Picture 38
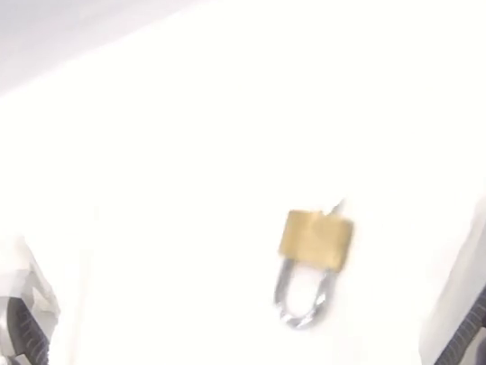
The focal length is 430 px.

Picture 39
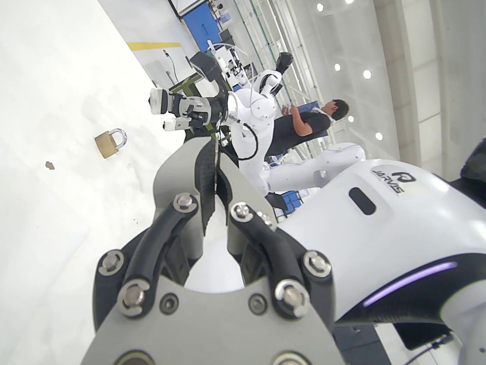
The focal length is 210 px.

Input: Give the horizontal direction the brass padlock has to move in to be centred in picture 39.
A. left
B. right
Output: B.
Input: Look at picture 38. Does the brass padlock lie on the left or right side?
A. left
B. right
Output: B.
